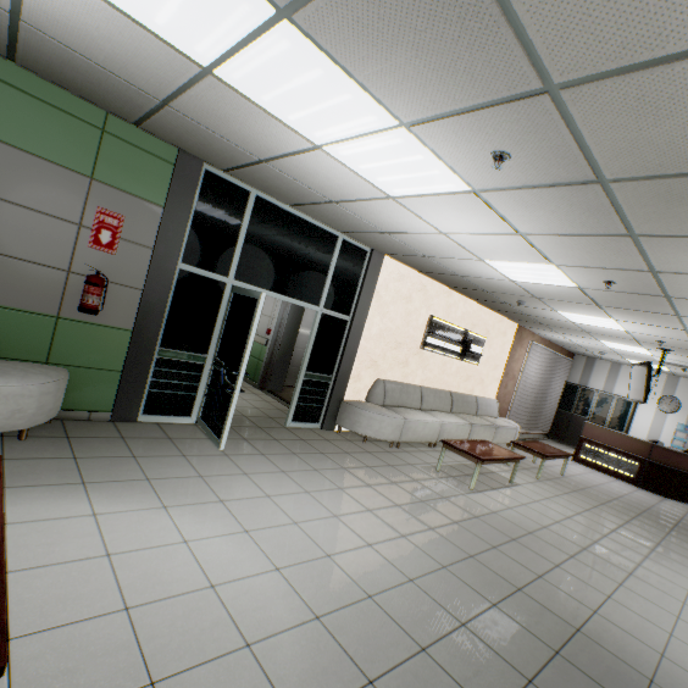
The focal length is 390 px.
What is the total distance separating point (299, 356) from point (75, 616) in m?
8.27

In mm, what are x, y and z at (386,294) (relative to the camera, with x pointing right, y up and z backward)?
(794, 909, -7246)

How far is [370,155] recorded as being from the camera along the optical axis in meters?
3.32

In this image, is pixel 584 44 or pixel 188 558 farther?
pixel 188 558

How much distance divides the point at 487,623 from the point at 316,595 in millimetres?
1328

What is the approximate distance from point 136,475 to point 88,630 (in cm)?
178

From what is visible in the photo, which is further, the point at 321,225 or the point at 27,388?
the point at 321,225

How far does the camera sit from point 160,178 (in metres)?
4.57

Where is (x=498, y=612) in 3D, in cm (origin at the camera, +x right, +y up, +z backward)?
(123, -214, -302)

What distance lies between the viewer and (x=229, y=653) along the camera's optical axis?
2.07m

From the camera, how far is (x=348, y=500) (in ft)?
14.2

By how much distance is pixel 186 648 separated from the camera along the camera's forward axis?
203 cm

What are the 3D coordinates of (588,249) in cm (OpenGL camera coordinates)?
(249, 96, -391)

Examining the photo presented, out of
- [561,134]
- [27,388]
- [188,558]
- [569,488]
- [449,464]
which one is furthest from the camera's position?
[569,488]

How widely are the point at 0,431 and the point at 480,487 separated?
5.98 meters

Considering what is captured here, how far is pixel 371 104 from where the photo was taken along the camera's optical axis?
259 centimetres

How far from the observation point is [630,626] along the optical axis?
331 centimetres

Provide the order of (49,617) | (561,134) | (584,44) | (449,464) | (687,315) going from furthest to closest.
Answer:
(449,464) → (687,315) → (561,134) → (49,617) → (584,44)

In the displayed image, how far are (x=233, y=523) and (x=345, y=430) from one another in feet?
13.6

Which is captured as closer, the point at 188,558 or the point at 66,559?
the point at 66,559

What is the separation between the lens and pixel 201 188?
491cm

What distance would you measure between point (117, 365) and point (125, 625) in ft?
10.7

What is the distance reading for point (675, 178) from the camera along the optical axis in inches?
93.6
